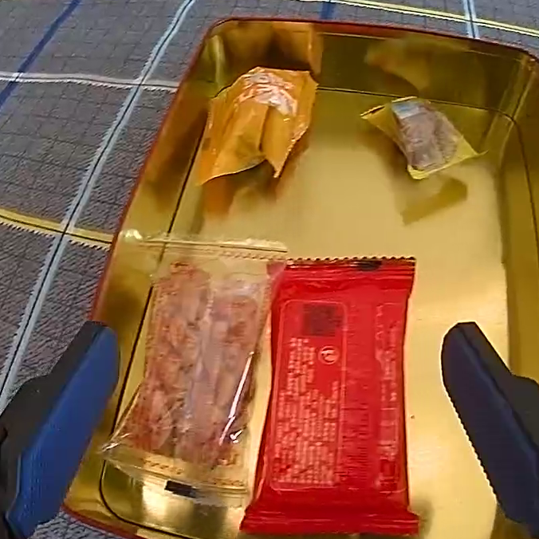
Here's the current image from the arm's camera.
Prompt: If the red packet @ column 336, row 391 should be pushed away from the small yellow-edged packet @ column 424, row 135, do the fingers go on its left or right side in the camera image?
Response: right

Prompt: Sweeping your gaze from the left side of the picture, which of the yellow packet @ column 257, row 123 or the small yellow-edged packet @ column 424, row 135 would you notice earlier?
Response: the yellow packet

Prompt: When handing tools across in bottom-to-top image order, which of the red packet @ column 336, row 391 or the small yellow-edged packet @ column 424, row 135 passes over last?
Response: the small yellow-edged packet

